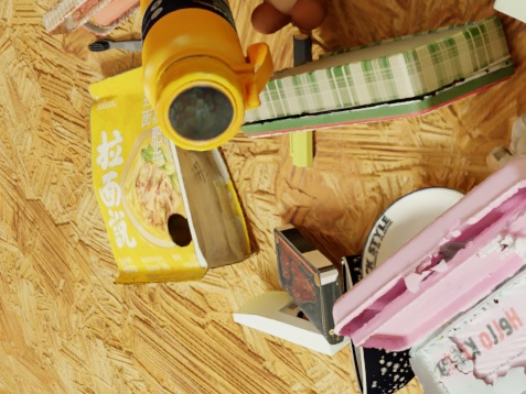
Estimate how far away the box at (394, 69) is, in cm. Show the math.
Edge pixels: (245, 113), (510, 55)
Real span ≈ 20.3 cm
Span in the image = √((510 - 245)² + (113 - 55)²) = 271 px
Focal length ≈ 1010 px
Distance from the camera = focal length · real span / span in the image = 1010 · 20.3 / 271 = 75.7 cm
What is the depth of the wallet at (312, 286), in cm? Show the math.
Edge pixels: (275, 248), (342, 338)
Real span ≈ 10.4 cm
Span in the image = √((342 - 275)² + (338 - 248)²) = 112 px
Distance from the camera = focal length · real span / span in the image = 1010 · 10.4 / 112 = 93.8 cm
